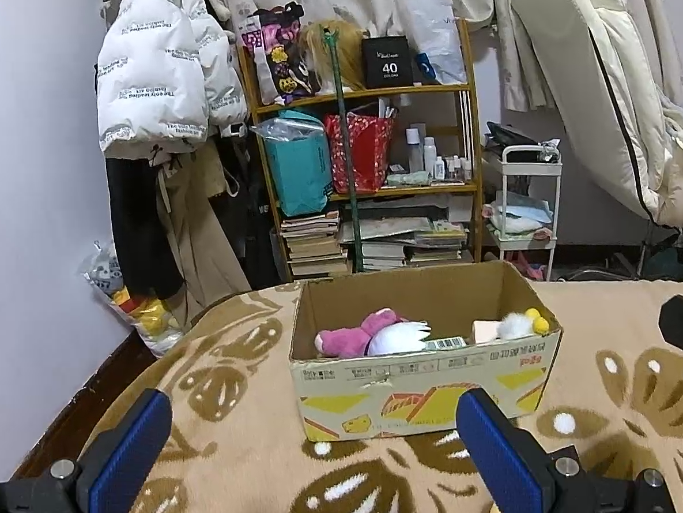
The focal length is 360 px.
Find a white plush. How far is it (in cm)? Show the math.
Location: (399, 338)
Opposite edges: (370, 340), (429, 335)
Apparent size = √((429 - 370)² + (340 - 335)²) = 59 px
Real size ≈ 5.2 cm
Depth = focal length · real size / apparent size = 360 · 5.2 / 59 = 31.7 cm
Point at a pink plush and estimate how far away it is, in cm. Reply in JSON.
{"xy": [348, 336], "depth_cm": 37.9}
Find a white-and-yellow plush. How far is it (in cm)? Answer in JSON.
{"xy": [526, 325], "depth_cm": 27.9}
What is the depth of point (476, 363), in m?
0.27
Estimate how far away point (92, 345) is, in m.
1.07
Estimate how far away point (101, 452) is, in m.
0.07
